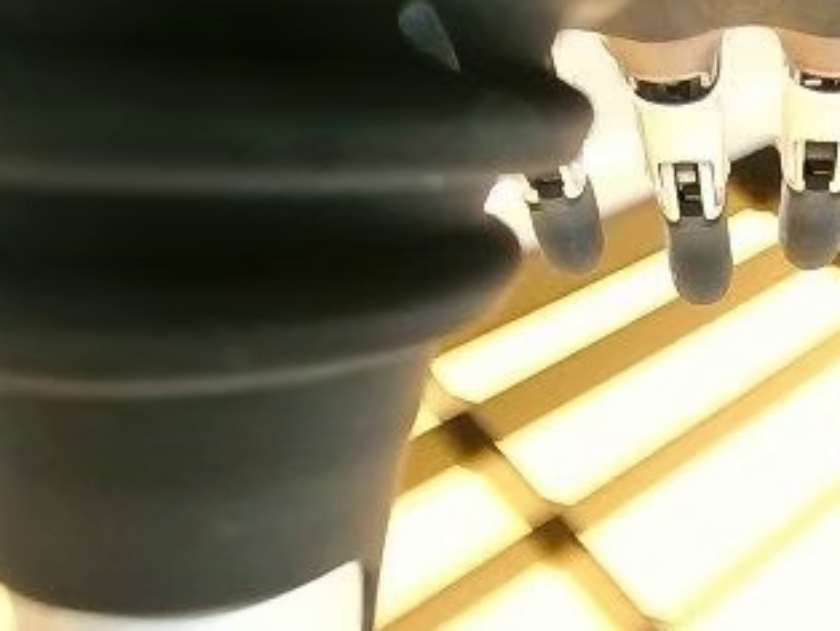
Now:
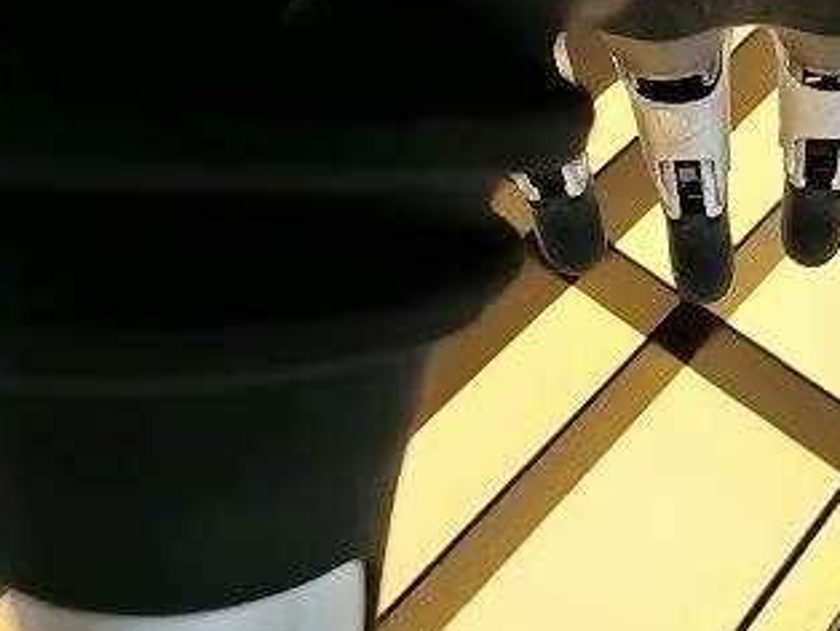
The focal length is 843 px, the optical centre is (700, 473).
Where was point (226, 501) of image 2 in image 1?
on the gripper
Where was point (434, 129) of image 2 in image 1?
on the gripper
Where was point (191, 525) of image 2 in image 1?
on the gripper
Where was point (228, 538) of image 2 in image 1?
on the gripper
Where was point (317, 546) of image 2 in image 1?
on the gripper
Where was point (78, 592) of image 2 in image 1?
on the gripper
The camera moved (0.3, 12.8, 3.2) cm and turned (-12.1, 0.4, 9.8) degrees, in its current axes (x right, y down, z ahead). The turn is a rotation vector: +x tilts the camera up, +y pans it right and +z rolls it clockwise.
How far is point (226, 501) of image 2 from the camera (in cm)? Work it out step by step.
Same point in image 1: it moves with the camera, so can't triangulate
Depth by eye ≈ 4.8 cm
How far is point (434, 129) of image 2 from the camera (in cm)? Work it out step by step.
Same point in image 1: it moves with the camera, so can't triangulate
Depth by eye ≈ 4.5 cm
